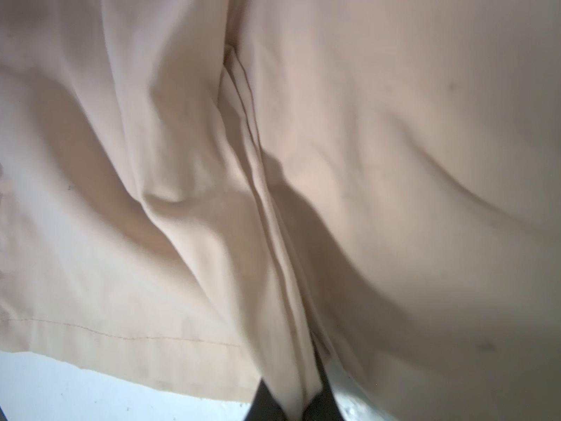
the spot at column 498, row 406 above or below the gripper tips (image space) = Below
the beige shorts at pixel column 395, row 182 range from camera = 9.2 centimetres
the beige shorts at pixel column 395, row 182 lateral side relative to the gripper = Right
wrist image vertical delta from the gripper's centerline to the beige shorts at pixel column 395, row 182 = Up 5.4 centimetres
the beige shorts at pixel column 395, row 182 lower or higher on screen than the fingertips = Higher
